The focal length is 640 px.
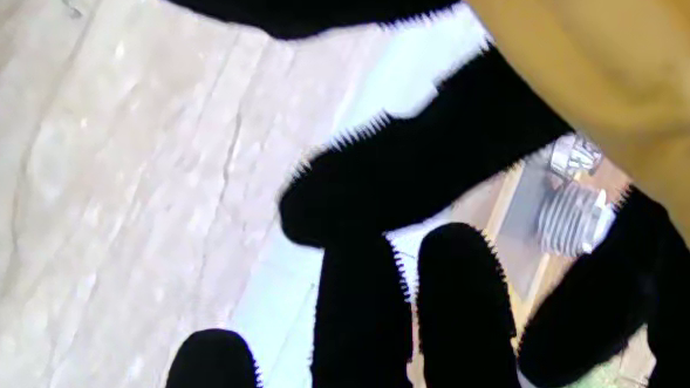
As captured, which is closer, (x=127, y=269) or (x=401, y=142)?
(x=401, y=142)

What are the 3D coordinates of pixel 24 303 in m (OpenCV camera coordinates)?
(-0.104, 0.038, 0.238)

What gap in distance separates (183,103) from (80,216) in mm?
62

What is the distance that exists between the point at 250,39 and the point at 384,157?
0.22 meters

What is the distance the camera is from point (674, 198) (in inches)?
3.51

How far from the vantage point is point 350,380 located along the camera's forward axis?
0.393 feet

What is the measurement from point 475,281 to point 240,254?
0.33m

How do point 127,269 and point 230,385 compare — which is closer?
point 230,385

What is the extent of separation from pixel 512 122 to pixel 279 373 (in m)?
0.41

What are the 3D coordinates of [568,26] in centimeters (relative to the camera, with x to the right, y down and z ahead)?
(3.2, -2.4, 8.9)

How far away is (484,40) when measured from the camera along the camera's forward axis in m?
0.57

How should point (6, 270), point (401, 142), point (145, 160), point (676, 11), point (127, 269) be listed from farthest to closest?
point (127, 269)
point (145, 160)
point (6, 270)
point (401, 142)
point (676, 11)

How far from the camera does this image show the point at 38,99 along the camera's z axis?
0.20 meters

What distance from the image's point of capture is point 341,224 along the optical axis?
0.375 ft

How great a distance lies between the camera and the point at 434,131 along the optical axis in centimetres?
11.5

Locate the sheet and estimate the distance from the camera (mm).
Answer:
(676,42), 82 mm

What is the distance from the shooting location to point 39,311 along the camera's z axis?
24.9 cm

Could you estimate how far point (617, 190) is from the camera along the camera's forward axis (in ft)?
1.63
